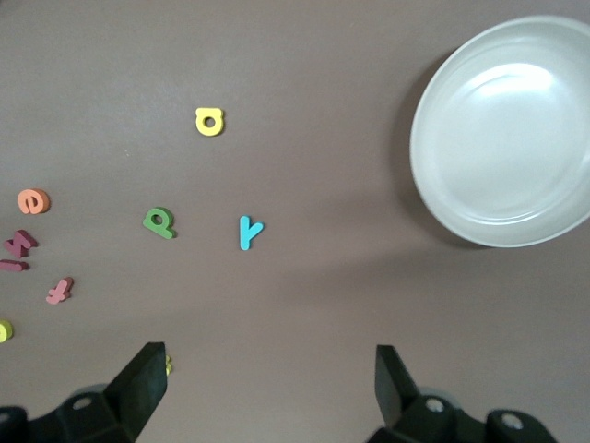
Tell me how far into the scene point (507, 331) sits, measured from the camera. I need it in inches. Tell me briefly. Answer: The depth is 15.1 inches.
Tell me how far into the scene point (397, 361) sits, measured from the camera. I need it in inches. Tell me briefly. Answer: The depth is 5.2 inches.
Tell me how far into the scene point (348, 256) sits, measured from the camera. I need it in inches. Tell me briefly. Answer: The depth is 14.5 inches.
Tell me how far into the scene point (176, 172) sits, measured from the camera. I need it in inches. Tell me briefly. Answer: The depth is 13.9 inches.
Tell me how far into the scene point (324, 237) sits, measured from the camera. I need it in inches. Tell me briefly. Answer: The depth is 14.3 inches.
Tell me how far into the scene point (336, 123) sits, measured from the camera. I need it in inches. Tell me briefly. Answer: The depth is 13.3 inches.
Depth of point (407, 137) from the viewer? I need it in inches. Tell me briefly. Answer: 13.4 inches or so.
